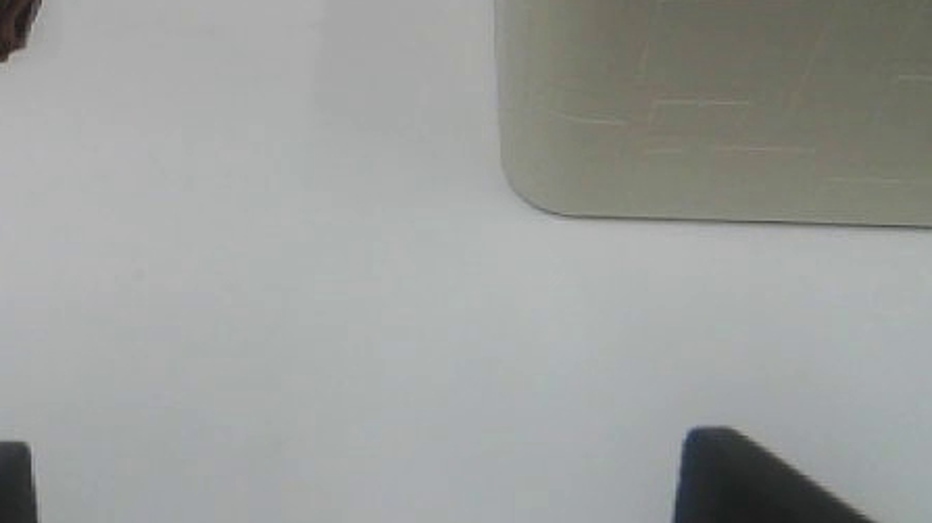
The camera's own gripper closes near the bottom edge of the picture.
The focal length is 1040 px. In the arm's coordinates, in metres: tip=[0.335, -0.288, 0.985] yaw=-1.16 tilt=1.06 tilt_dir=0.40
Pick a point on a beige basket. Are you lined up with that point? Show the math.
Beige basket: at (745, 48)
Going straight down, the gripper lands: below the image
Offset right in the image ≈ 0.148 m
Offset up in the image ≈ 0.233 m
Image right, in the arm's axes = (cos(yaw), sin(yaw)) = (cos(-1.16), sin(-1.16)) = (0.399, -0.917)
Image up, in the arm's axes = (-sin(yaw), cos(yaw)) = (0.917, 0.399)
Move = offset right × image right + offset up × image up = 0.148 × (0.399, -0.917) + 0.233 × (0.917, 0.399) = (0.273, -0.043) m
New position = tip + move = (0.335, -0.288) + (0.273, -0.043) = (0.608, -0.331) m
Distance to move = √(0.273² + (-0.043)²) = 0.276 m
Lined up (within 0.02 m)? 0.276 ≥ 0.02, so no
